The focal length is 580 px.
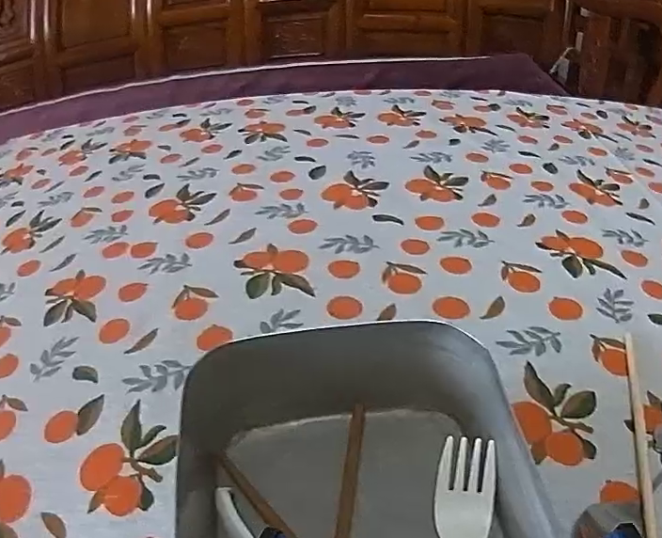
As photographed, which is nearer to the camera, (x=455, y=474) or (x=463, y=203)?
(x=455, y=474)

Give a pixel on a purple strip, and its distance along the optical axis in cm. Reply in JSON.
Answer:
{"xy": [263, 85], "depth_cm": 109.5}

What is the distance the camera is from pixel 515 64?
1184mm

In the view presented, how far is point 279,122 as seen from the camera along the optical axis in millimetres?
596

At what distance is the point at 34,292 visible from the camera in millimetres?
377

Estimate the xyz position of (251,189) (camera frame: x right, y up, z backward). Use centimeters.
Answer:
(-6.6, 6.6, -46.9)

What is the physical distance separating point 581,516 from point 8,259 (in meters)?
0.441

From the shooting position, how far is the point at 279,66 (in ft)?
3.913

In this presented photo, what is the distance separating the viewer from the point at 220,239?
0.408 metres

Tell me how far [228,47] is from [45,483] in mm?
1163

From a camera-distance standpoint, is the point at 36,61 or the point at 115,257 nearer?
the point at 115,257

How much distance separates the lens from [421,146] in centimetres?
53.1

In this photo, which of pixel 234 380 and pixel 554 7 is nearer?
pixel 234 380

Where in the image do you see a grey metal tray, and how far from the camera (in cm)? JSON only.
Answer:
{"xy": [350, 341], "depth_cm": 24.4}

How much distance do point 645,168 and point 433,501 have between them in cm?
43.8

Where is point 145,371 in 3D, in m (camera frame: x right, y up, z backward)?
(-0.103, -0.051, -0.304)

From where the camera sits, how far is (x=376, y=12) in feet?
3.979

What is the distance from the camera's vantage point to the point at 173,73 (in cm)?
125.3

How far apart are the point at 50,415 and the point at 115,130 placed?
0.434 m

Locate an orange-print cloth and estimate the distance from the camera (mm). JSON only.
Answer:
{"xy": [357, 201], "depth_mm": 441}
